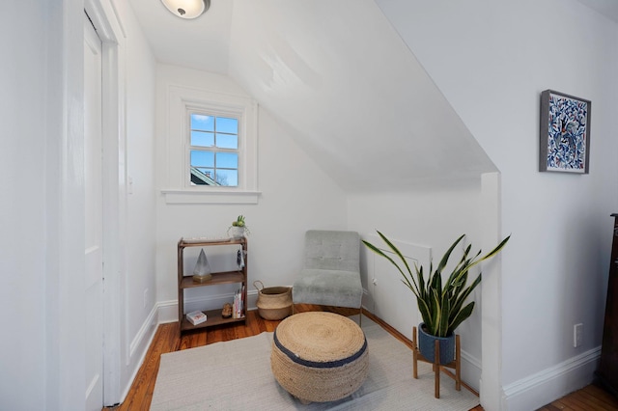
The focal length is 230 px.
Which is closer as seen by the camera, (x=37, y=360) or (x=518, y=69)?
(x=37, y=360)

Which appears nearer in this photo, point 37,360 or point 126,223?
point 37,360

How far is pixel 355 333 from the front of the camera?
54.4 inches

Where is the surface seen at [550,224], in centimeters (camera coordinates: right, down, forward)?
(141, 11, 133)

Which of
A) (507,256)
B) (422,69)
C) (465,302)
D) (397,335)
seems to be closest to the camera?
(422,69)

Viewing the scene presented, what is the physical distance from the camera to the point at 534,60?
4.11 feet

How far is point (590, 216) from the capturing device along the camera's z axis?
145cm

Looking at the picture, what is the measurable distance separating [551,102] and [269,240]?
235 cm

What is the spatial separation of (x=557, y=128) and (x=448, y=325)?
1.28 m

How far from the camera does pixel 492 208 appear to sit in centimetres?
122

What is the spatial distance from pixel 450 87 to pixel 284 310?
2136 millimetres

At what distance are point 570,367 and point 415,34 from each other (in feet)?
6.92

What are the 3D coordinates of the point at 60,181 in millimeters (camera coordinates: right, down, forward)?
(-728, -69, 669)

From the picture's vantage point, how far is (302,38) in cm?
134

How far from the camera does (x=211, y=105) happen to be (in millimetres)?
2311

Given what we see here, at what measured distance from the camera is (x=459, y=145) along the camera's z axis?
1.24 metres

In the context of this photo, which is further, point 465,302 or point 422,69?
point 465,302

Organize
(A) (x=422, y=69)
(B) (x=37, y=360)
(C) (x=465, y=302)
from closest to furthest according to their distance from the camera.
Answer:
(B) (x=37, y=360), (A) (x=422, y=69), (C) (x=465, y=302)

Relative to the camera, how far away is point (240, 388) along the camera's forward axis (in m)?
1.37

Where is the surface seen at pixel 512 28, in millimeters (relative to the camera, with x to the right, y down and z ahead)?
(1066, -929, 1197)

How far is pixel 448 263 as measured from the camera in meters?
1.56

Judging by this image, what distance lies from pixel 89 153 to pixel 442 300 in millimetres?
2026

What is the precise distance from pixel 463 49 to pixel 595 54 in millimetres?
1107
